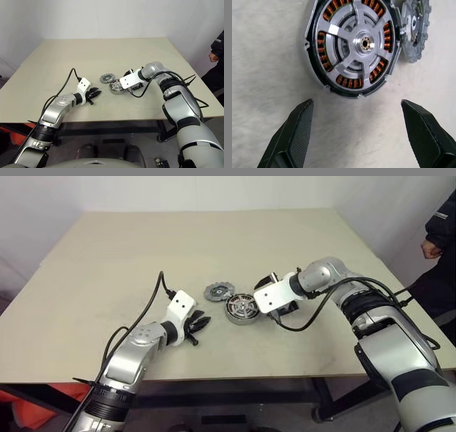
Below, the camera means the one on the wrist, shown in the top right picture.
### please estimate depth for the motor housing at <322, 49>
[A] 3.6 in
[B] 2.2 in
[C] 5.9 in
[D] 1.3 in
A

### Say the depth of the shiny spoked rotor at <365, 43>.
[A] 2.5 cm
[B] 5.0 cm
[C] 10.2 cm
C

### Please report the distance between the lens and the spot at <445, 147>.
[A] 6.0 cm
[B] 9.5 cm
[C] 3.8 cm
A

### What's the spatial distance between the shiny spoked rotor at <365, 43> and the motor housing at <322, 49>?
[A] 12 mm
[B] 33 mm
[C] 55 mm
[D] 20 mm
B

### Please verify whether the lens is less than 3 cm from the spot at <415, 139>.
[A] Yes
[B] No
B

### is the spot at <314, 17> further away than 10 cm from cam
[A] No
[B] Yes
A

